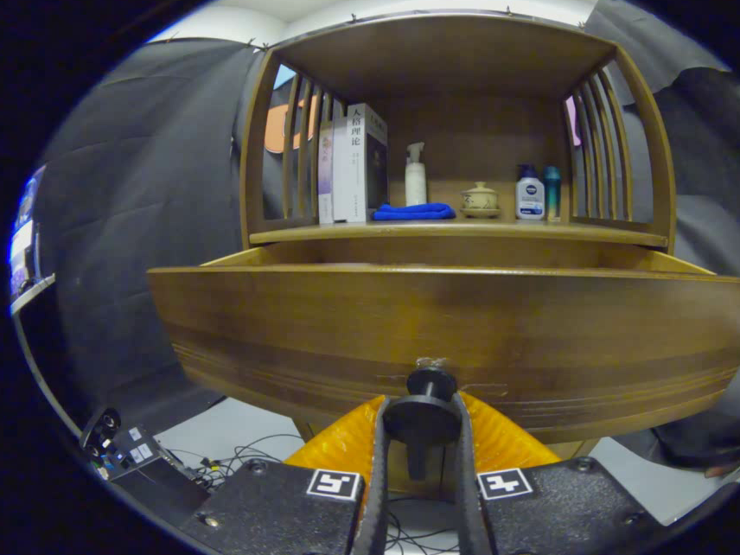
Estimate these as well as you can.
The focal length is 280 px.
Which of these is closer to the viewer: the saucer at [480, 200] or the spot at pixel [478, 450]? spot at pixel [478, 450]
Find the distance between the drawer at [462, 332] and the camera. (in mm) Number only. 124
Range to the spot at pixel [510, 118] (mm)? Number only. 487
Tell me the distance between the camera and the white spray bottle at [416, 174]. (in mm) Number only. 554
Between the round black knob at [423, 416] and the countertop at [462, 231], which is at greater depth? countertop
What's the camera's distance to the blue cloth at [413, 211] (mm)? Number only. 483
Now determine: the wooden cabinet at [462, 129] or the spot at pixel [432, 436], which is farther from the camera? wooden cabinet at [462, 129]
